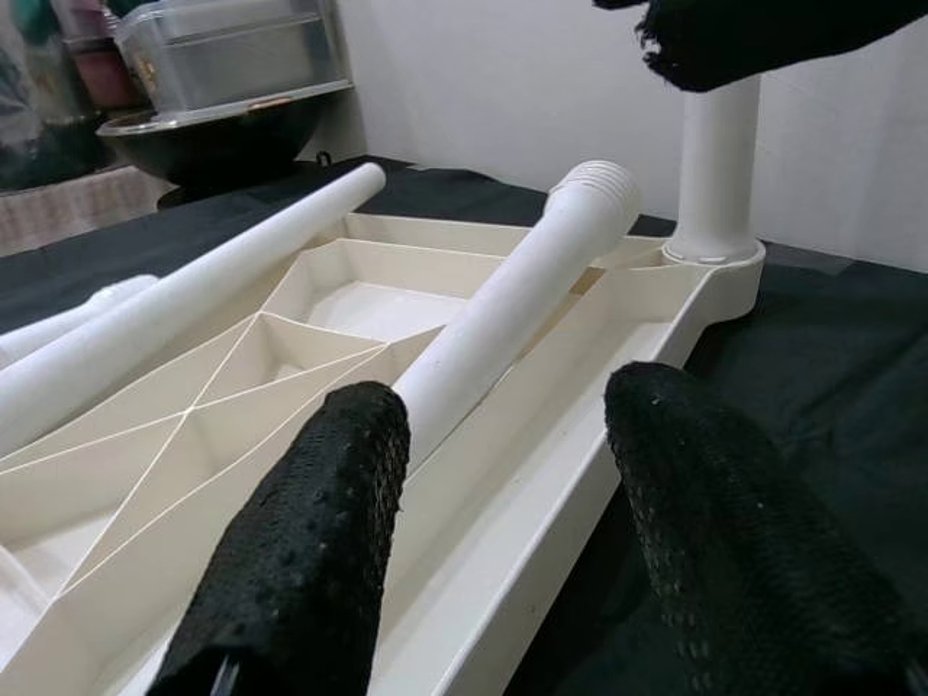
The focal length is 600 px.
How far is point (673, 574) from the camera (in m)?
0.073
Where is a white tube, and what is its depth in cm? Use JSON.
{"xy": [590, 210], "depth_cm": 32.1}
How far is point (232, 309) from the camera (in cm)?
38.9
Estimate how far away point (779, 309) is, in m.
0.363
